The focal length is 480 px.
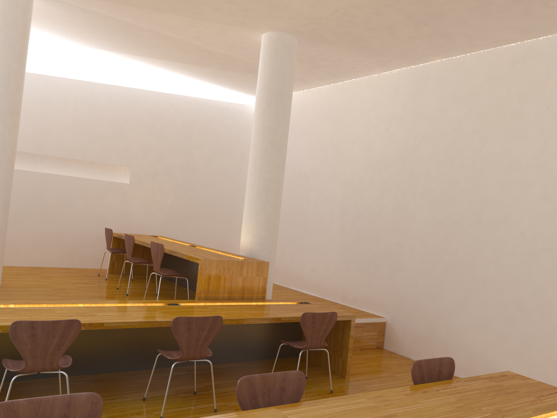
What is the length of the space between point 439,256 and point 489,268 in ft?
1.99

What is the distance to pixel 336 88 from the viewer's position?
7150 mm

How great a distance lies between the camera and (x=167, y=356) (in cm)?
339

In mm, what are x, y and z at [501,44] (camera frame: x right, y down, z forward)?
(2274, -1676, 4914)

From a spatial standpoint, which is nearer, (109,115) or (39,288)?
(39,288)

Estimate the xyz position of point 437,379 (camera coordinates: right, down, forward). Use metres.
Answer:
(0.95, 1.02, 2.88)

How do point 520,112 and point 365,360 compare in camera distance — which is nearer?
point 520,112

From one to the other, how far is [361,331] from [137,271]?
3591mm

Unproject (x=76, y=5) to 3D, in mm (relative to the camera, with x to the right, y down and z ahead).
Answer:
(-2309, -2328, 5527)

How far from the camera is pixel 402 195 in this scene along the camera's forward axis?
231 inches

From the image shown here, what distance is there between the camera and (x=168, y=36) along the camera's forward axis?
612 cm

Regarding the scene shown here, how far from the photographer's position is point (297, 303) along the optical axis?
16.3 feet

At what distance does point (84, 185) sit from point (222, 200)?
2376mm

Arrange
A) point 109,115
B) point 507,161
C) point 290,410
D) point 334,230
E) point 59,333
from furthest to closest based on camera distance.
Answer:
point 109,115 → point 334,230 → point 507,161 → point 59,333 → point 290,410

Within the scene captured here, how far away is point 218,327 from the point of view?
3.47 metres

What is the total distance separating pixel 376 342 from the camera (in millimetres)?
5807

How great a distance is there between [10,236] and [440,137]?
234 inches

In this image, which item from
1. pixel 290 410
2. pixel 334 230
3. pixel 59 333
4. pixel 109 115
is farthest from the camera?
pixel 109 115

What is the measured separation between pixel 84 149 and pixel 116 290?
263 cm

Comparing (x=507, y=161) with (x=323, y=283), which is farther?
(x=323, y=283)

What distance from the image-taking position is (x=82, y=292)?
5.51 metres

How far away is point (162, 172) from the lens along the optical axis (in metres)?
8.05

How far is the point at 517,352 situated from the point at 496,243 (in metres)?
1.05
